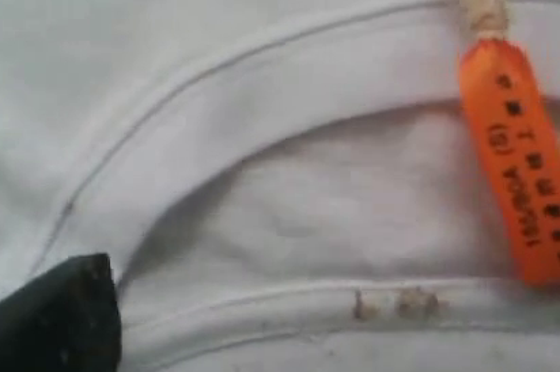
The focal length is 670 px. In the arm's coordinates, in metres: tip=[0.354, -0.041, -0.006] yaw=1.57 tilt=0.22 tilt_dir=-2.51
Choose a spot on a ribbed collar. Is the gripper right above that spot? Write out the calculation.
Ribbed collar: at (345, 353)
Going straight down, the gripper lands at: (381, 287)
Offset right in the picture ≈ -0.007 m
Offset up in the picture ≈ -0.013 m
Picture right, in the arm's axes = (cos(yaw), sin(yaw)) = (cos(1.57), sin(1.57)) = (0.001, 1.000)
Picture up, in the arm's axes = (-sin(yaw), cos(yaw)) = (-1.000, 0.001)
Move = offset right * picture right + offset up * picture up = -0.007 * (0.001, 1.000) + (-0.013) * (-1.000, 0.001) = (0.013, -0.007) m
New position = tip + move = (0.354, -0.041) + (0.013, -0.007) = (0.367, -0.048) m
Length of the move = sqrt(0.013^2 + (-0.007)^2) = 0.015 m
Lined up (within 0.02 m)? 0.015 < 0.02, so yes
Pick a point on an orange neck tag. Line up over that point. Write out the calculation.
Orange neck tag: at (526, 163)
Going straight down, the gripper lands at: (381, 287)
Offset right in the picture ≈ 0.025 m
Offset up in the picture ≈ 0.026 m
Picture right, in the arm's axes = (cos(yaw), sin(yaw)) = (cos(1.57), sin(1.57)) = (0.001, 1.000)
Picture up, in the arm's axes = (-sin(yaw), cos(yaw)) = (-1.000, 0.001)
Move = offset right * picture right + offset up * picture up = 0.025 * (0.001, 1.000) + 0.026 * (-1.000, 0.001) = (-0.026, 0.025) m
New position = tip + move = (0.354, -0.041) + (-0.026, 0.025) = (0.328, -0.016) m
Length of the move = sqrt((-0.026)^2 + 0.025^2) = 0.036 m
Lined up to begin with (within 0.02 m)? 0.036 >= 0.02, so no
